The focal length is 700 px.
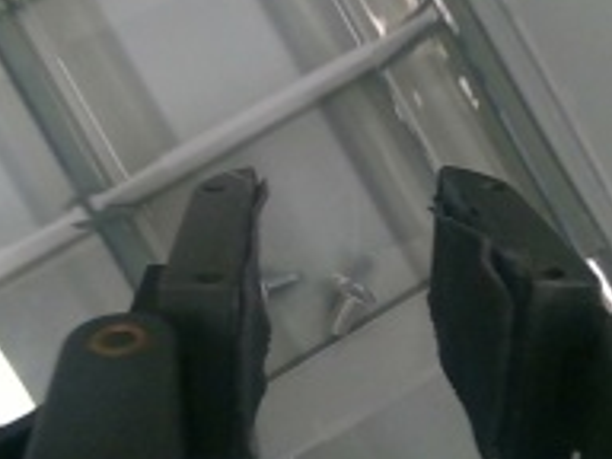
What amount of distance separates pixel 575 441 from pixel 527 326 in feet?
0.048

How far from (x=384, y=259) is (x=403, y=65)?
0.043 metres

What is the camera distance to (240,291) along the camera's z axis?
0.250ft

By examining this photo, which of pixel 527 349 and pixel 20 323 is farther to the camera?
pixel 20 323

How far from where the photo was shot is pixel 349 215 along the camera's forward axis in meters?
0.152

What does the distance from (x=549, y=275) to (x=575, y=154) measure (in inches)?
3.33

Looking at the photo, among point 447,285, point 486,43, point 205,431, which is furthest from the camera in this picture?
point 486,43

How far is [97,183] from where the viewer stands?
0.143 m

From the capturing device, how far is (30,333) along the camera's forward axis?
14.4 centimetres

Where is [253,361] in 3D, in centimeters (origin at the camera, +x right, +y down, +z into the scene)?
(-0.6, 1.6, 8.5)

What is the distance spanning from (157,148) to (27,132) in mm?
27

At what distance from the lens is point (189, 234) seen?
0.085 m

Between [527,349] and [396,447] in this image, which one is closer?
[527,349]

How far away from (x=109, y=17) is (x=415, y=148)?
0.234 feet

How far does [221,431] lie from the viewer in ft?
0.250

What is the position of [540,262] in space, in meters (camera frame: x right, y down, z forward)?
(0.026, 0.004, 0.077)

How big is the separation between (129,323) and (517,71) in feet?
0.342

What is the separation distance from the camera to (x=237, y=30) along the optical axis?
146mm

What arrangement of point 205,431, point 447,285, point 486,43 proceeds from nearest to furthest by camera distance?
1. point 205,431
2. point 447,285
3. point 486,43

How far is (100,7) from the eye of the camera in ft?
0.464

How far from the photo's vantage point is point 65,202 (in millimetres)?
143

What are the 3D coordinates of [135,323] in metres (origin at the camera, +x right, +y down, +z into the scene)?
(-0.018, 0.010, 0.073)

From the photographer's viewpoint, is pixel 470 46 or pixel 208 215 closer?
pixel 208 215
